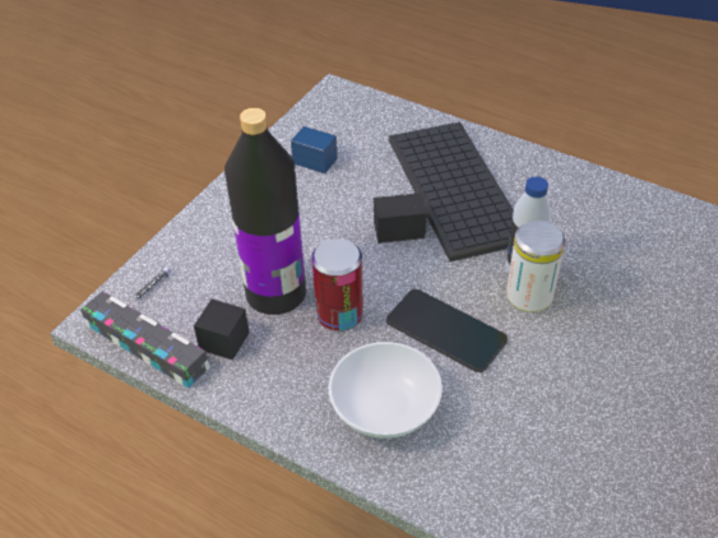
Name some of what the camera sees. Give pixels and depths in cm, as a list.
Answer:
- block [314,149]: 142.5 cm
- box [399,218]: 130.7 cm
- can [534,265]: 116.8 cm
- bowl [385,389]: 114.9 cm

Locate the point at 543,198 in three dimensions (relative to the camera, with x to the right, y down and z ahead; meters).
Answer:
(0.250, -0.096, 1.192)

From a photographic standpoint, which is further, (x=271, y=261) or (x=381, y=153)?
(x=381, y=153)

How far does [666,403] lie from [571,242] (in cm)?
30.3

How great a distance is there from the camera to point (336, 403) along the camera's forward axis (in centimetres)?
110.3

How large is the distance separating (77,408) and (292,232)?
4.227 ft

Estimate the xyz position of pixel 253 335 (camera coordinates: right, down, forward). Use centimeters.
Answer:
(-14.6, 9.2, 122.0)

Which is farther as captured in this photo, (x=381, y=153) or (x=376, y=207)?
(x=381, y=153)

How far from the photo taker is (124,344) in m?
1.20

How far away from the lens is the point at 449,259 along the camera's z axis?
1.30 m

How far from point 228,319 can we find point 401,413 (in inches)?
10.22

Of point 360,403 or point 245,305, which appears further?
point 245,305

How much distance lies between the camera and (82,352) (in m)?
1.22

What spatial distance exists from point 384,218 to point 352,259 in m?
0.17

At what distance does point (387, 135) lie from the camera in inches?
59.81

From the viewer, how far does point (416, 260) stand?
131.3 cm

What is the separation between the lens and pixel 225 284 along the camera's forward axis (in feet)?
4.22

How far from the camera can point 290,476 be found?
81.49 inches
